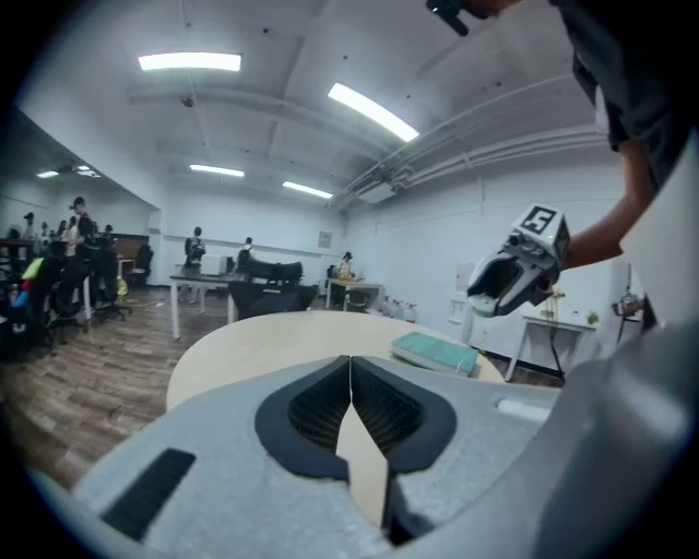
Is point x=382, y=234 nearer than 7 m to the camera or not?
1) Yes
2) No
1

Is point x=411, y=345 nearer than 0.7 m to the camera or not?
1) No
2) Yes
2

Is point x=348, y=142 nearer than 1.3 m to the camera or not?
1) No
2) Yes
1

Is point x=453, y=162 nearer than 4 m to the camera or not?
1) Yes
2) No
1

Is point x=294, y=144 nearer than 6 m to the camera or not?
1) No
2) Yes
2

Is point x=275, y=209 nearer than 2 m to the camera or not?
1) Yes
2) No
2

